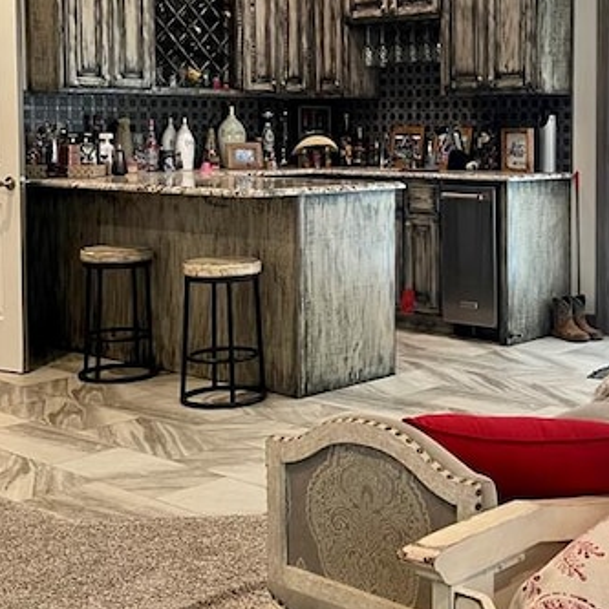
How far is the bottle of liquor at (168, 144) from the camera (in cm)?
752.0
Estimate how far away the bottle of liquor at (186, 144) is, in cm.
752.7
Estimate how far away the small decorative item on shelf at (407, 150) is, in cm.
800.0
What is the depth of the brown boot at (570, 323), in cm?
694.5
